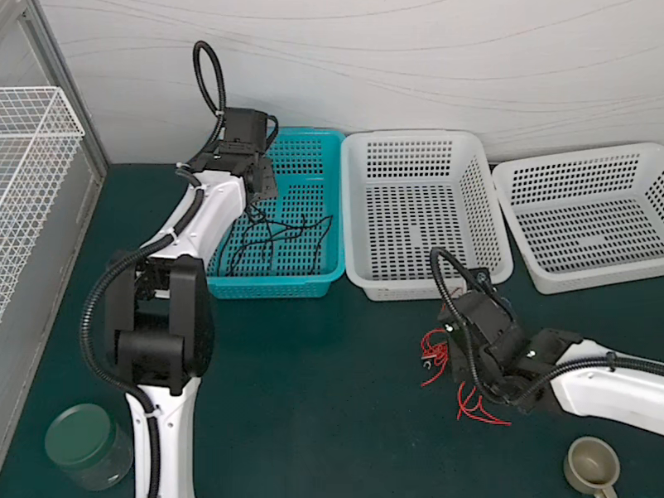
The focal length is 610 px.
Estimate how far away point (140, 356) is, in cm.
59.9
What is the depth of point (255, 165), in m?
0.79
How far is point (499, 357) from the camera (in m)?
0.68
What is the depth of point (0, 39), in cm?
87.8
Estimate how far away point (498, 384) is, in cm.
67.0
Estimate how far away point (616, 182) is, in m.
1.08
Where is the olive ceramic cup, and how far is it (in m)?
(592, 465), 0.855 m
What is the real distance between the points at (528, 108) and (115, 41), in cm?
77.2
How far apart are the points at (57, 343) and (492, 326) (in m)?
0.71
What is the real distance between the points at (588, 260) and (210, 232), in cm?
64.6
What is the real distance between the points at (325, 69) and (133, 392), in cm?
72.4
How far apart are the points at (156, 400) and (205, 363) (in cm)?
5.9
